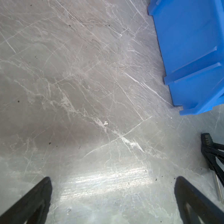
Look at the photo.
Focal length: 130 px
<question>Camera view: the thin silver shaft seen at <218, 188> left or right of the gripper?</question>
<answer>right</answer>
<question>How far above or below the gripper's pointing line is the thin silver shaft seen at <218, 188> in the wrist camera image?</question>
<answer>down by 172mm</answer>
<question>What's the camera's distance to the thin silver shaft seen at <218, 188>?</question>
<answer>around 273mm</answer>
